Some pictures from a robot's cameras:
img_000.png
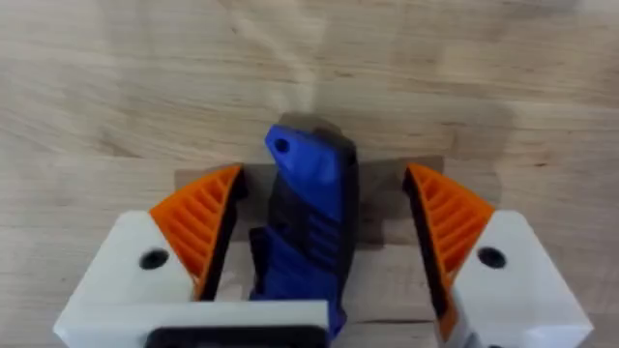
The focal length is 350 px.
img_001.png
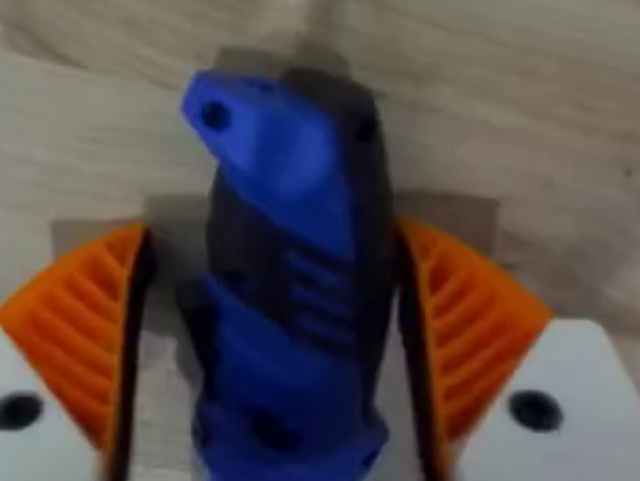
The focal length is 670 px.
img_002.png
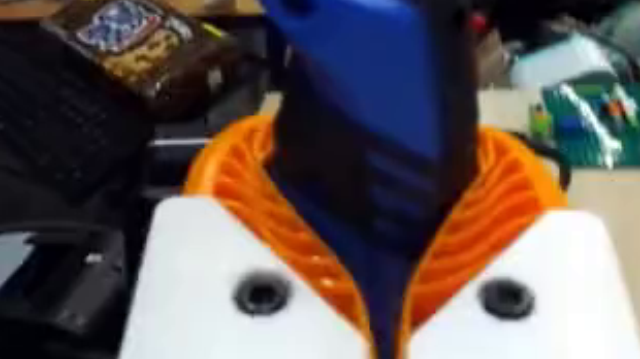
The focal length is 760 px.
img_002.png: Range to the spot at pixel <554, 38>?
roughly 111.5 centimetres

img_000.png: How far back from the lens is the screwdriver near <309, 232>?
roughly 18.0 centimetres

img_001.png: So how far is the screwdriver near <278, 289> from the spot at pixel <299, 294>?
roughly 0.6 centimetres

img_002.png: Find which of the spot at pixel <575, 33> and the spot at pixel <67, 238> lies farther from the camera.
the spot at pixel <575, 33>

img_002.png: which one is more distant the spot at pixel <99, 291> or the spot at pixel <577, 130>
the spot at pixel <577, 130>

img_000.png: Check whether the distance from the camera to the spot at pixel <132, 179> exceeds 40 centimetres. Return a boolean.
false

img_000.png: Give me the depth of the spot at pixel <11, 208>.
roughly 19.6 centimetres

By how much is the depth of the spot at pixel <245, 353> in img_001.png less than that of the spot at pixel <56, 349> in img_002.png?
18.6 centimetres

